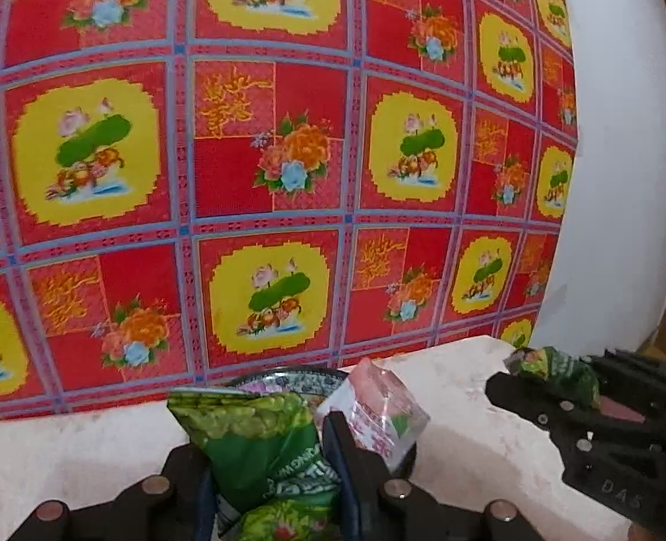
depth margin the spot at pixel 296,93 over the spot at pixel 153,73 (cm) = 5.8
3D distance between the spot at pixel 153,73 and the crumpled green foil snack packet at 270,454 (cm) = 26.1
the spot at pixel 183,72 depth value (cm) = 22.2
the crumpled green foil snack packet at 270,454 range from camera (cm) = 8.2
the spot at pixel 166,144 depth value (cm) = 23.6
line length the pale stone tabletop at 66,466 to the spot at pixel 183,72 (cm) = 32.2
measured distance the spot at pixel 166,144 to the spot at pixel 273,374 (cm) = 22.6
Euclidean distance the spot at pixel 296,93 to the spot at pixel 179,49 (cm) = 10.0
